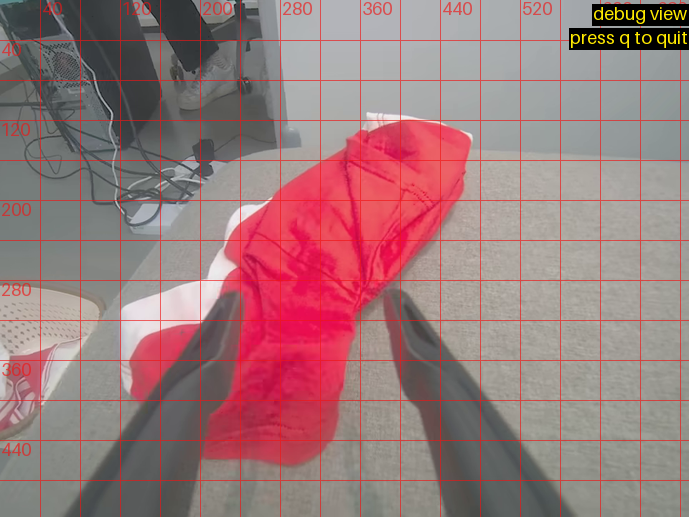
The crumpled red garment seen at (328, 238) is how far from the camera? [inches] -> 9.0 in
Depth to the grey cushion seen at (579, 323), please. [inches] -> 8.2 in
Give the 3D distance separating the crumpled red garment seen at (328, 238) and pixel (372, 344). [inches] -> 2.8 in
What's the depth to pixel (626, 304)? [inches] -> 8.6 in
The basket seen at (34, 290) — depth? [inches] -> 21.5 in
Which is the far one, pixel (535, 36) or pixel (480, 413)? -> Pixel (535, 36)
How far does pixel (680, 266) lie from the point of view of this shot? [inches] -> 9.4 in
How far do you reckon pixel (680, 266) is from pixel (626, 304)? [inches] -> 2.4 in
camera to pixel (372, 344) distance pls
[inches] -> 8.0 in
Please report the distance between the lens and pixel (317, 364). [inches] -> 6.2 in
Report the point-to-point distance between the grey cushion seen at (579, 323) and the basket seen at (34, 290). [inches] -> 28.9 in
